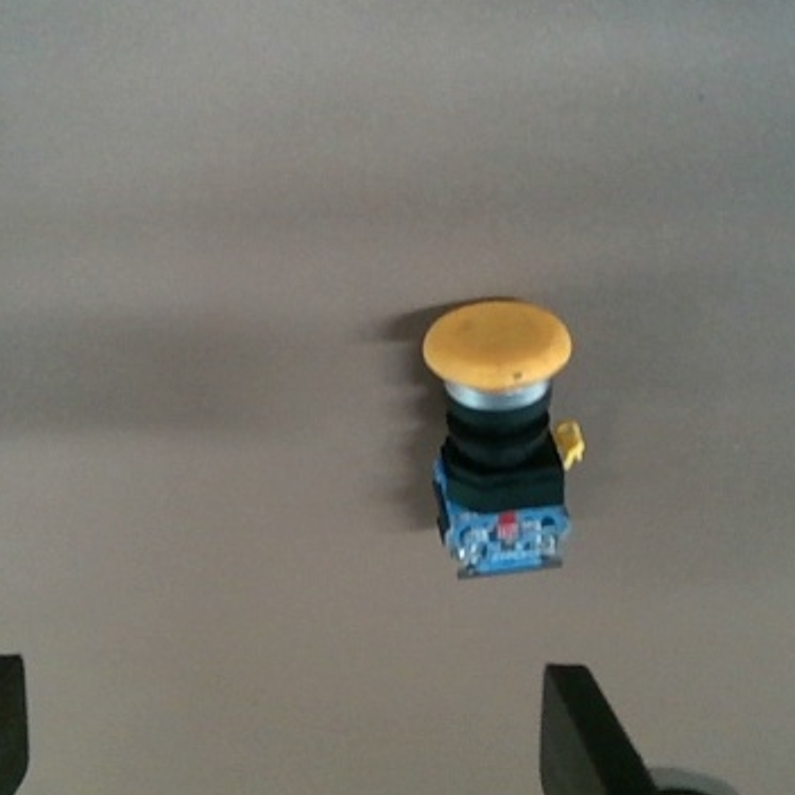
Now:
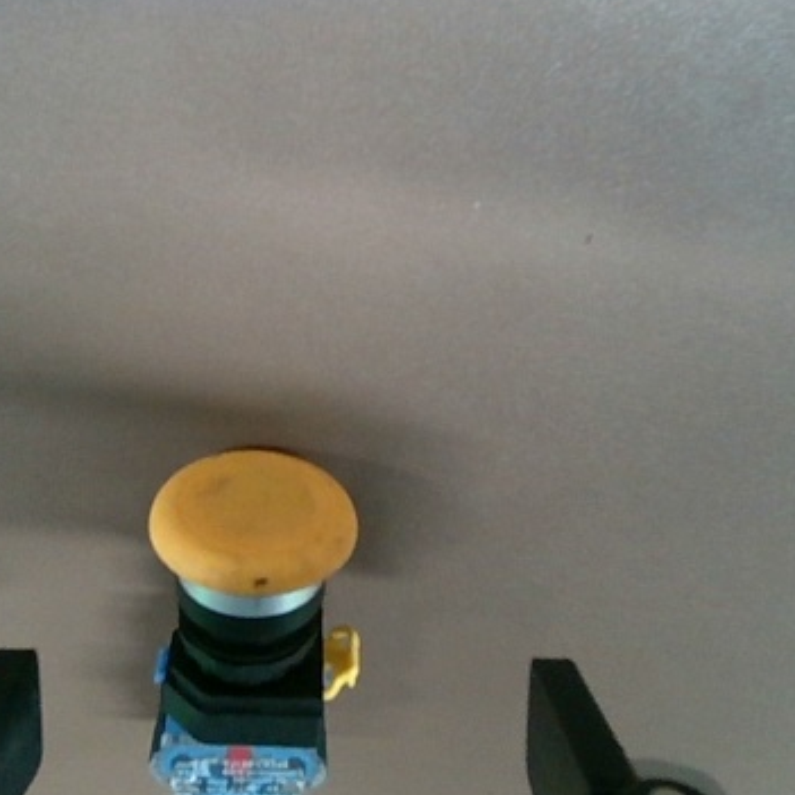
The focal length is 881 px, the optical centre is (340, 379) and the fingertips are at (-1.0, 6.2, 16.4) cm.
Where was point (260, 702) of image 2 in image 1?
[519, 475]
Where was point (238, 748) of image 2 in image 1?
[507, 514]
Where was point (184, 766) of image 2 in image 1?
[469, 536]
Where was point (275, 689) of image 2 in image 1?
[528, 465]
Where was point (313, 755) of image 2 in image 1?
[560, 512]
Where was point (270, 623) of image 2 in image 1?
[521, 413]
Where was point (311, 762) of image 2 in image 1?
[559, 518]
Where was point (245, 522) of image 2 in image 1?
[492, 343]
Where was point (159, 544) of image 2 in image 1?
[433, 362]
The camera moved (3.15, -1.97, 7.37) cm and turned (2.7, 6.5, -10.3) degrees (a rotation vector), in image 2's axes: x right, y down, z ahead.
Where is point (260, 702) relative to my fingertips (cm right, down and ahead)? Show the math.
Match in image 1: (519, 475)
Lens distortion: small
With the camera's turn undone = (519, 475) rotated by (-2.7, -6.5, 10.3) degrees = (395, 537)
Shift in y = 537 - 702 = -165 px
Pixels from centre = 537 - 379 = 158 px
Depth = (focal length * move down - pixels from centre * move ahead) / shift = (881 * (-1.97) - 158 * 7.37) / (-165) = (-1735.57 - 1164.46) / (-165) = -2900.03 / (-165) = 17.6 cm
Right of the camera = (x - centre x) * depth / focal length = (260 - 340) * 17.6 / 881 = -1.6 cm
Down from the camera = (y - centre y) * depth / focal length = (702 - 379) * 17.6 / 881 = 6.5 cm
Offset = (right, down, depth) - fingertips = (-1.6, 6.5, 17.6) - (-1.0, 6.2, 16.4) = (-0.6, 0.3, 1.2) cm
Is that point where the fingertips would close? maybe
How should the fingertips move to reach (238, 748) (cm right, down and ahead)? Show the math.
Match in image 1: (507, 514)
Lens distortion: small
With the camera's turn undone = (507, 514) rotated by (-2.7, -6.5, 10.3) degrees = (376, 573)
Shift in y = 573 - 748 = -175 px
Pixels from centre = 573 - 379 = 194 px
Depth = (focal length * move down - pixels from centre * move ahead) / shift = (881 * (-1.97) - 194 * 7.37) / (-175) = (-1735.57 - 1429.78) / (-175) = -3165.35 / (-175) = 18.1 cm
Right of the camera = (x - centre x) * depth / focal length = (238 - 340) * 18.1 / 881 = -2.1 cm
Down from the camera = (y - centre y) * depth / focal length = (748 - 379) * 18.1 / 881 = 7.6 cm
Offset = (right, down, depth) - fingertips = (-2.1, 7.6, 18.1) - (-1.0, 6.2, 16.4) = (-1.1, 1.4, 1.7) cm
Is that point where the fingertips would close? no
